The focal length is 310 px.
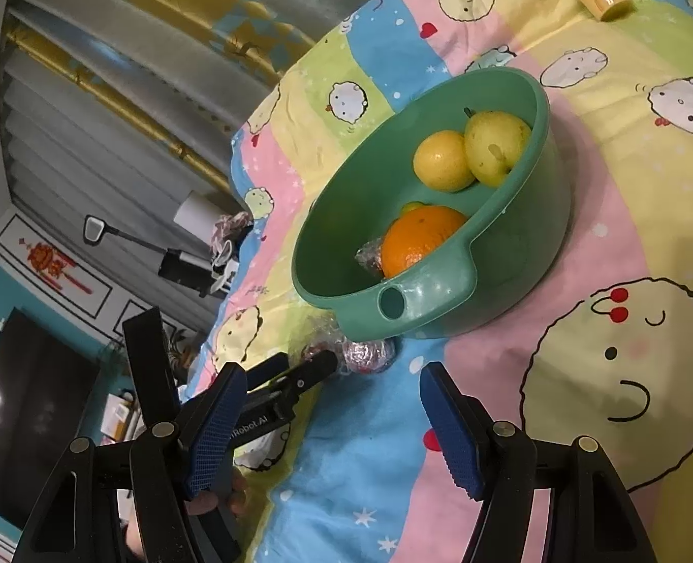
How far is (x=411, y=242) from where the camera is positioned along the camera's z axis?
0.582 ft

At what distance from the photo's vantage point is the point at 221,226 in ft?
2.88

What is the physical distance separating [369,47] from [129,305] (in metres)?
2.55

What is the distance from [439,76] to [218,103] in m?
0.87

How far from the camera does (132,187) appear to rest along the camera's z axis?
4.249 ft

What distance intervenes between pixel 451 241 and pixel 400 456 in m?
0.12

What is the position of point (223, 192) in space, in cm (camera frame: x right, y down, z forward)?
(-54.8, -40.1, 128.6)

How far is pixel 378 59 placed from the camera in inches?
15.75

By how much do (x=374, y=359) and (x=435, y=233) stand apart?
3.51 inches

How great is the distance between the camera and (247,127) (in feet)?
2.19

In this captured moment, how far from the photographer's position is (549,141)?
0.11 meters

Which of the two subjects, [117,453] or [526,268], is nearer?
[117,453]

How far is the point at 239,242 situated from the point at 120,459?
84.5cm

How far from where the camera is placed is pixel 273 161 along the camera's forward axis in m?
0.62

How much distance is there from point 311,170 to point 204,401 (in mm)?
577

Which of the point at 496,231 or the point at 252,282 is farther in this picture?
the point at 252,282

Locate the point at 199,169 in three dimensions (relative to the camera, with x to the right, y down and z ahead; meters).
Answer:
(-0.616, -0.475, 1.163)

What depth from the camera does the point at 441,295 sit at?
10.8cm

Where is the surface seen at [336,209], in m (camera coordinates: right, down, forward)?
(-0.009, -0.064, 0.275)

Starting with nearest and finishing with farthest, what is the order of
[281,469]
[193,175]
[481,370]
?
[481,370] → [281,469] → [193,175]

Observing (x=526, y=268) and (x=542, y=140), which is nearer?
(x=542, y=140)

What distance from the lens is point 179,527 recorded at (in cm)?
4.0

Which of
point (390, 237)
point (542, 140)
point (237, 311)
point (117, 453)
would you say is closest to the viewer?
point (117, 453)
